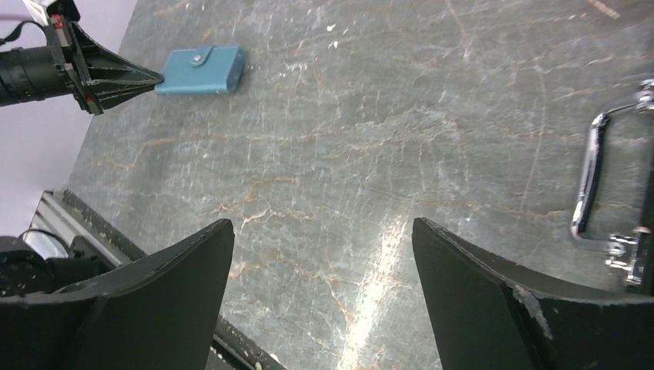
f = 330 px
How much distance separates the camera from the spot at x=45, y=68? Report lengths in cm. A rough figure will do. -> 38
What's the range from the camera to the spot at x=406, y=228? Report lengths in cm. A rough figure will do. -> 29
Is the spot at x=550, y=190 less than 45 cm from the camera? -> Yes.
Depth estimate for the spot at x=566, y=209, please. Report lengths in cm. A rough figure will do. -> 23
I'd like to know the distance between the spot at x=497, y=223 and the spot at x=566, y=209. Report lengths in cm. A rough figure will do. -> 4
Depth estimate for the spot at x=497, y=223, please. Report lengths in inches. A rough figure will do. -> 10
